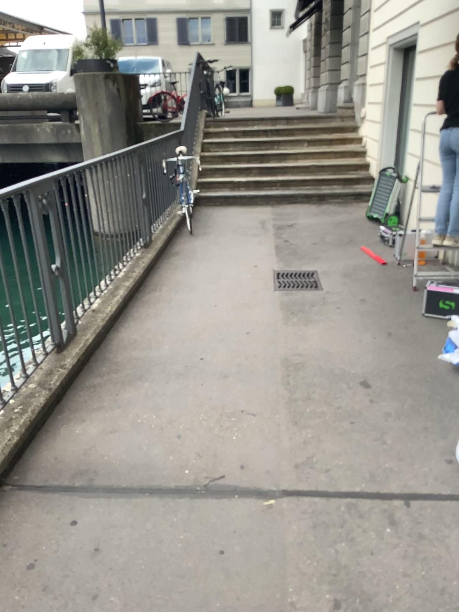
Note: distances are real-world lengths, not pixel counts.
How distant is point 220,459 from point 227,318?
1634 millimetres

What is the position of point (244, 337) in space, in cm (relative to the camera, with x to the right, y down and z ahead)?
(11, 26, 350)

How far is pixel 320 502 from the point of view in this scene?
203cm

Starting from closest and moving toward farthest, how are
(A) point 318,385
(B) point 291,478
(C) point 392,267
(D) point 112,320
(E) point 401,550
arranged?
(E) point 401,550, (B) point 291,478, (A) point 318,385, (D) point 112,320, (C) point 392,267

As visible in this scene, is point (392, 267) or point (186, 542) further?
point (392, 267)

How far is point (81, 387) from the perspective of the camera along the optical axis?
2.92 metres

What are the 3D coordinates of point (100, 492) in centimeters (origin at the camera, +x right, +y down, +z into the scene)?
(-54, 81, 211)

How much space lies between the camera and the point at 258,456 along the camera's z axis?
2.30 metres

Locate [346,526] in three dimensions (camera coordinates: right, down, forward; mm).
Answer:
(449, 862, 1909)

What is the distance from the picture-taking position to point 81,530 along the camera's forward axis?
1920 mm

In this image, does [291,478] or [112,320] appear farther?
[112,320]

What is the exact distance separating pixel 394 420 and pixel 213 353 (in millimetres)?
1225

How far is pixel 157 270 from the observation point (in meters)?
4.96

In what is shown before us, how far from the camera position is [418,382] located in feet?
9.41

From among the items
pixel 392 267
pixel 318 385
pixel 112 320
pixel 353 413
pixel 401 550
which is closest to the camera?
pixel 401 550

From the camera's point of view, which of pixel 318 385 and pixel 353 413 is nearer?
pixel 353 413

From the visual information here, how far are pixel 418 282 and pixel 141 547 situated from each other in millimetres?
3270

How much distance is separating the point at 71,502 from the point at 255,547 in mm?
782

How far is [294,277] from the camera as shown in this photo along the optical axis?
462 centimetres

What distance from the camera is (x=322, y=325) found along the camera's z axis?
365 centimetres

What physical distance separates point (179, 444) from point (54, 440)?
61 centimetres

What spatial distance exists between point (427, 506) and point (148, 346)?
79.1 inches

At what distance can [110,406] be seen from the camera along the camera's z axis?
2.72 m
